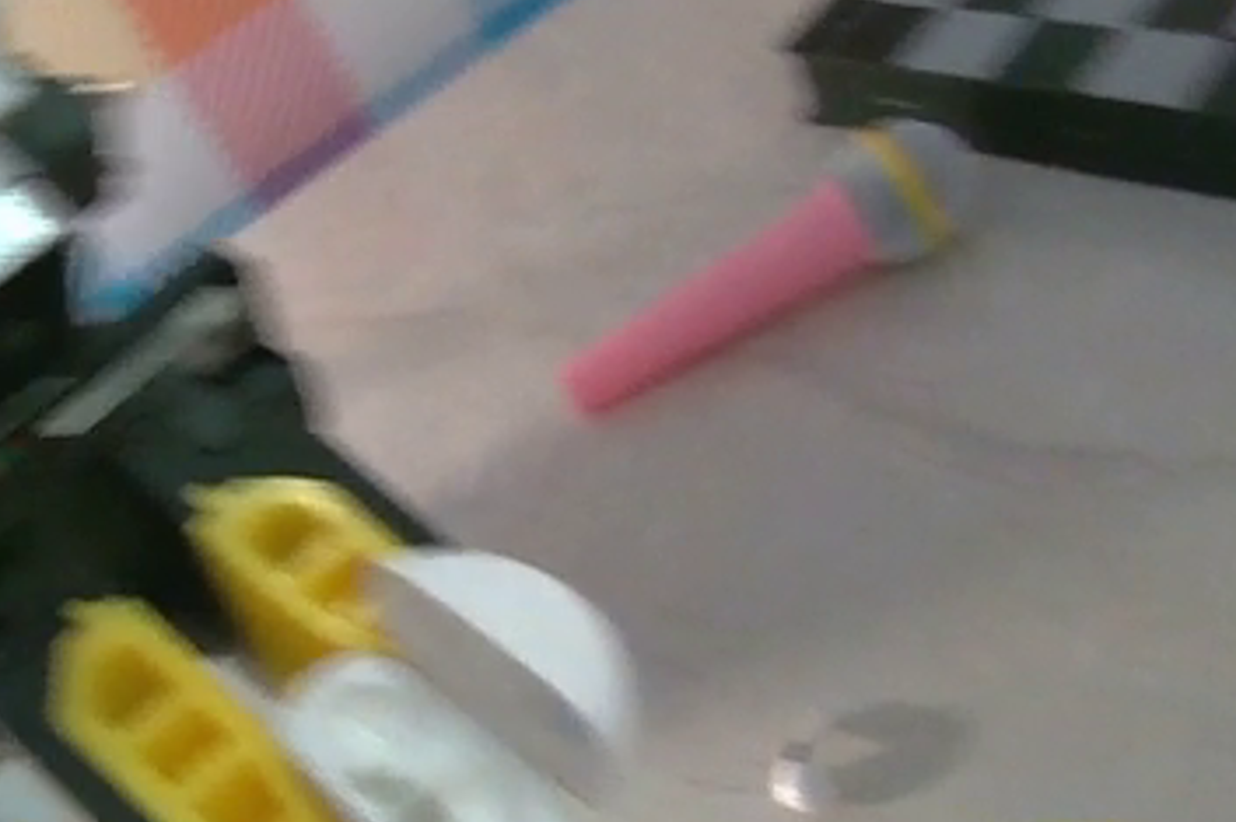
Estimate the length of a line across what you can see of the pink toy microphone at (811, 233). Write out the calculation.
Actual size ≈ 14.8 cm
Edge pixels: (621, 325), (972, 157)
Size in pixels = √((972 − 621)² + (325 − 157)²) = 389 px
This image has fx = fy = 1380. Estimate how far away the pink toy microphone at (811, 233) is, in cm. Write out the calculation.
Distance from the camera = focal length × actual size ÷ size in pixels = 1380 × 14.8 ÷ 389 = 52.5 cm
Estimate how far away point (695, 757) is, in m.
0.433
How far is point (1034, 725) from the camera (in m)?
0.397
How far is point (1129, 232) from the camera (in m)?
0.511
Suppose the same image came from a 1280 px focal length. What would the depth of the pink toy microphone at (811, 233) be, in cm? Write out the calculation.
Distance from the camera = focal length × actual size ÷ size in pixels = 1280 × 14.8 ÷ 389 = 48.7 cm
